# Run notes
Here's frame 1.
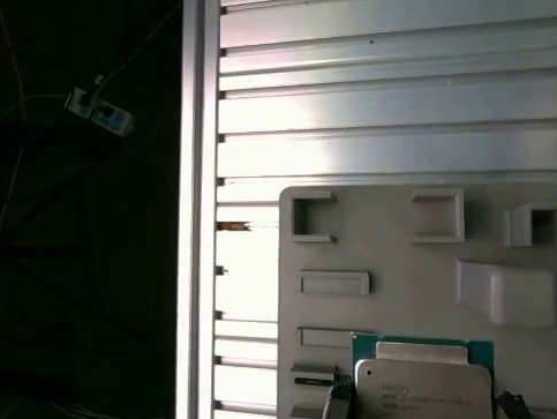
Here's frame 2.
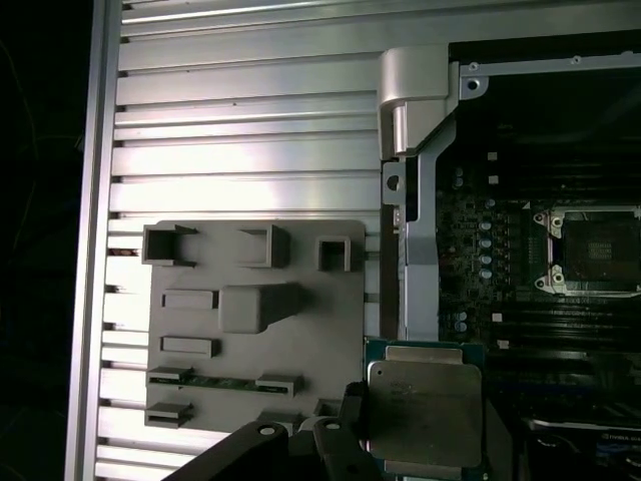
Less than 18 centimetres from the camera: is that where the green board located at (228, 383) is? no
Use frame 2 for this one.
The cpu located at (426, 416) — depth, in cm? about 13.7 centimetres
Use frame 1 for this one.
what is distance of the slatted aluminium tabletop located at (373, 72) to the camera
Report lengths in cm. about 38.1 centimetres
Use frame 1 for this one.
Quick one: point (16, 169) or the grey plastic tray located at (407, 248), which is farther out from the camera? point (16, 169)
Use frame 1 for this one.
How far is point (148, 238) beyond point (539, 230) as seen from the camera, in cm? about 79.2 centimetres
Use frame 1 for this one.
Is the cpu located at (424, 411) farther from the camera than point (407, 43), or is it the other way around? point (407, 43)
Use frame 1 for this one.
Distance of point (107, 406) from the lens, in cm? about 110.5 centimetres
